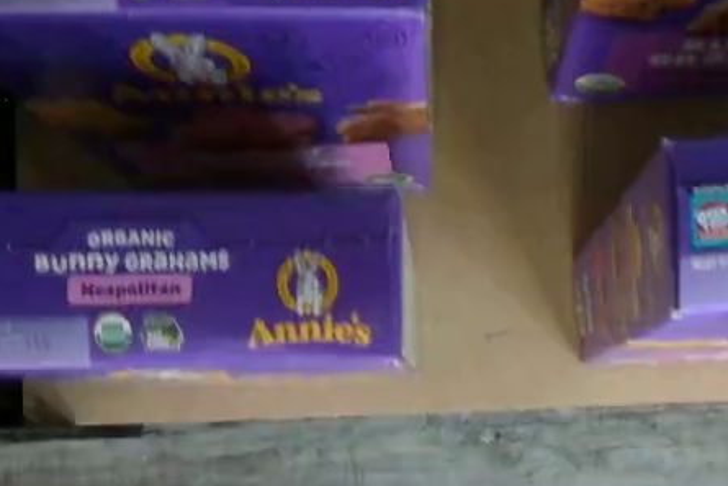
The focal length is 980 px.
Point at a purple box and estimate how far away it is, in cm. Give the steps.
Location: (5, 285)
Edge pixels: (139, 193), (140, 373)
Size in the image = √((140 − 139)² + (373 − 193)²) = 180 px
Real size ≈ 4.6 cm
Depth = focal length × real size / size in the image = 980 × 4.6 / 180 = 25.0 cm
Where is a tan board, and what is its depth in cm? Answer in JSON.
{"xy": [532, 171], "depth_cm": 45.2}
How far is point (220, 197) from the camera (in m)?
0.25
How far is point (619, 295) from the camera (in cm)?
33.1
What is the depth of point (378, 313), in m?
0.25
